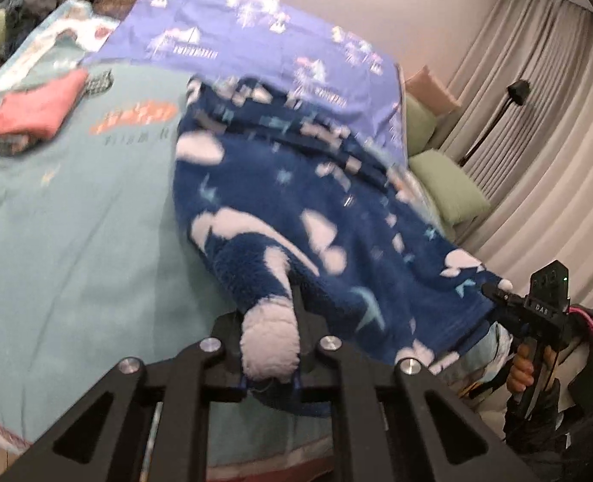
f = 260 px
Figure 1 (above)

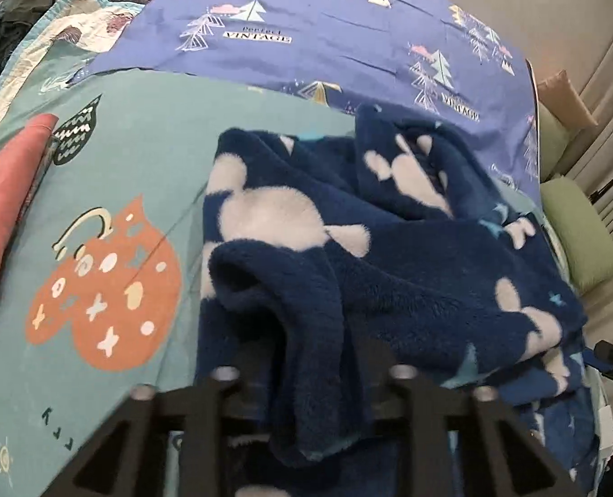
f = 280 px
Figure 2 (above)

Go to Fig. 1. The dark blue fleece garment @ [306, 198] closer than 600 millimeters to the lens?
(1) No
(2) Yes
(2)
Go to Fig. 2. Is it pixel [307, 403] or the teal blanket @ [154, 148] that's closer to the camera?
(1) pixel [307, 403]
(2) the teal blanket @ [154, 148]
(1)
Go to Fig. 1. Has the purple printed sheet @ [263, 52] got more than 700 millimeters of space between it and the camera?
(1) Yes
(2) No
(1)
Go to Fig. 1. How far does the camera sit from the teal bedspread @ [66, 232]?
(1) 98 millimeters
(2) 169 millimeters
(2)
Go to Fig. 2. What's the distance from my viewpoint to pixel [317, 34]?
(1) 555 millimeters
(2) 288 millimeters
(1)
